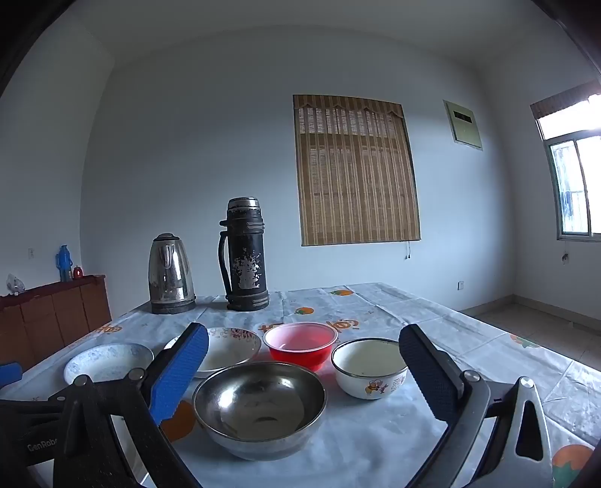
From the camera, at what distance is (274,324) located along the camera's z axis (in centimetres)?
53.4

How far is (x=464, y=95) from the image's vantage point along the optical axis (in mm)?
2014

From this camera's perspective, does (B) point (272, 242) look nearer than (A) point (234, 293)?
No

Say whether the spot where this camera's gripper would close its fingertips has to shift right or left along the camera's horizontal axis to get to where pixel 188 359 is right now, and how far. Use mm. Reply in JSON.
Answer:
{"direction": "left", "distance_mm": 52}

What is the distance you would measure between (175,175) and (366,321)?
2086mm

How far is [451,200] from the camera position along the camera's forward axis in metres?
2.10

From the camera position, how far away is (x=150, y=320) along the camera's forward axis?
21.41 inches

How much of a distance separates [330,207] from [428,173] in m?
1.16

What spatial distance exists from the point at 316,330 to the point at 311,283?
1631 mm

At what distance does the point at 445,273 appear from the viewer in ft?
7.02

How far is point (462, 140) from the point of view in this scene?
81.15 inches

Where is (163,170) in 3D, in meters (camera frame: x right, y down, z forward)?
(-1.333, -0.837, 1.799)

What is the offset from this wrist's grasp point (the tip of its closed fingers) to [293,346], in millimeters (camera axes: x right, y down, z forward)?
(-18, 116, 251)

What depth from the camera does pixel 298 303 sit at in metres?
0.71

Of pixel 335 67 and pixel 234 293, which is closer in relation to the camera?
pixel 234 293

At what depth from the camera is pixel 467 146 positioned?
207.2cm

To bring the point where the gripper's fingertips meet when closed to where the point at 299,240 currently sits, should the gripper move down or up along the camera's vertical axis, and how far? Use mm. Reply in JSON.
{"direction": "up", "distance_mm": 194}

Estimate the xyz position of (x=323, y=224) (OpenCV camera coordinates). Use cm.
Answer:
(18.4, -29.8, 202.0)

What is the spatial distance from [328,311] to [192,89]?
8.405ft

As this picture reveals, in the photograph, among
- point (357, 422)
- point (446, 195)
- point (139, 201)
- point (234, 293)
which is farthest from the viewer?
point (446, 195)

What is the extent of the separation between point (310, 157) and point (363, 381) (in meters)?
2.04

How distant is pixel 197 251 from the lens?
189.7 centimetres

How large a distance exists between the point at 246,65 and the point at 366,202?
1986 mm

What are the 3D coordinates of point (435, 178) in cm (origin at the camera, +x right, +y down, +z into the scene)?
(140.9, -85.7, 206.2)

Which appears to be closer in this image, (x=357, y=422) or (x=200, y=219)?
(x=357, y=422)

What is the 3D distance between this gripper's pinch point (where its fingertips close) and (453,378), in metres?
0.09

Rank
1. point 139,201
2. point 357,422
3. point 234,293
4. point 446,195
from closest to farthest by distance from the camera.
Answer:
point 357,422 → point 234,293 → point 139,201 → point 446,195
